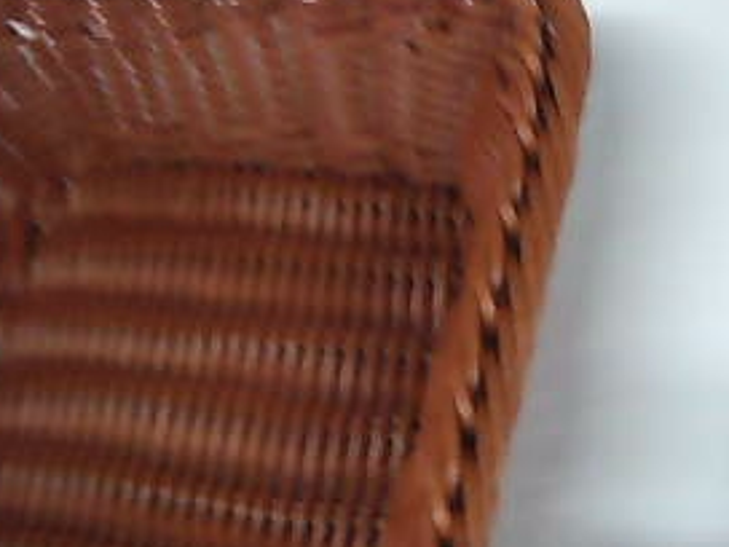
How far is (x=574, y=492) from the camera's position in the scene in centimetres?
28.0

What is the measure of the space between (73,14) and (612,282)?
15.3 centimetres

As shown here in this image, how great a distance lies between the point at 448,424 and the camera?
22.5cm

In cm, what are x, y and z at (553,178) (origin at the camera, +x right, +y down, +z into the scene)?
(3.9, -1.9, 25.4)

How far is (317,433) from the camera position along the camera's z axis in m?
0.301

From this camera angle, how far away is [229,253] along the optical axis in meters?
0.333

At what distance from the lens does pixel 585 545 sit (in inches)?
10.77

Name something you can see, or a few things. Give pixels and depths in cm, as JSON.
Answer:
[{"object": "wicker basket", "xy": [183, 395], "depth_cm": 31.5}]

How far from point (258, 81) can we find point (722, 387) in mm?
138

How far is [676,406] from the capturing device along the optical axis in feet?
0.926

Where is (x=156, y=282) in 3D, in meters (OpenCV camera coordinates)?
(-0.058, 0.002, 0.335)

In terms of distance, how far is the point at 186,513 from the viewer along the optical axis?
30.0 cm

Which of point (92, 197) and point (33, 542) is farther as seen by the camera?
point (92, 197)

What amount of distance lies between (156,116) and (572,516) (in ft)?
0.521

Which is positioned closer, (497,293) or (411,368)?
(497,293)

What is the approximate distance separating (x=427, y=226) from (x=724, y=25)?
0.298ft

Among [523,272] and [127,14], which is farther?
[127,14]

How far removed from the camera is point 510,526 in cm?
28.1
